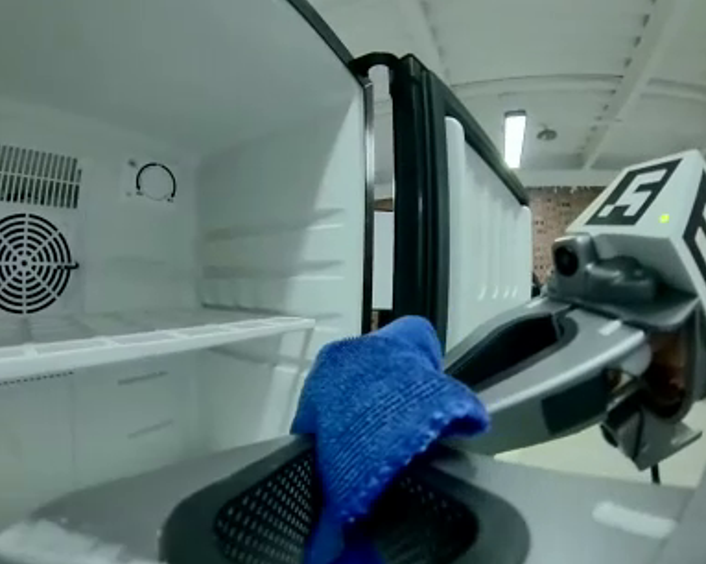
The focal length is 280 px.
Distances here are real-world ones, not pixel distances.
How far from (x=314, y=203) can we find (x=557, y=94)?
120.24 inches

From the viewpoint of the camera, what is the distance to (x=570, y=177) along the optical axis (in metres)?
2.935

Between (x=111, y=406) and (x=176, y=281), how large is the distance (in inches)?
5.85

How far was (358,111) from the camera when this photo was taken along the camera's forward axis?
0.681ft

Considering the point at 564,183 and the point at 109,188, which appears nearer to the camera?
the point at 109,188

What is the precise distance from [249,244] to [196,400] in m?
0.203

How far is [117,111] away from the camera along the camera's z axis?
0.181 meters

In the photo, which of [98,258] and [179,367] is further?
[179,367]

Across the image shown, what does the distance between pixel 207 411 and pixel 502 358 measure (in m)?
0.312

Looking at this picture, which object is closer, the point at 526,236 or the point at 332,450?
the point at 332,450

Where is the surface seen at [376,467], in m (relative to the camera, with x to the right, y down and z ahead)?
(0.008, 0.058, 0.077)

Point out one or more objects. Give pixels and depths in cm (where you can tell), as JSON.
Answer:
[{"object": "round fan vent", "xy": [23, 260]}, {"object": "cloth", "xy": [367, 452], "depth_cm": 8.1}]

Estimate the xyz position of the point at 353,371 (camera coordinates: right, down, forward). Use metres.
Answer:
(0.000, 0.032, 0.097)

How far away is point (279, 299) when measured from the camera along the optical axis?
0.762 ft

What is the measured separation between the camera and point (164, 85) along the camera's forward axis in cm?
16.8

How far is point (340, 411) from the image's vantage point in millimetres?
92

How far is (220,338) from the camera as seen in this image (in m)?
0.138

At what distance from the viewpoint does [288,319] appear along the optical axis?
208mm
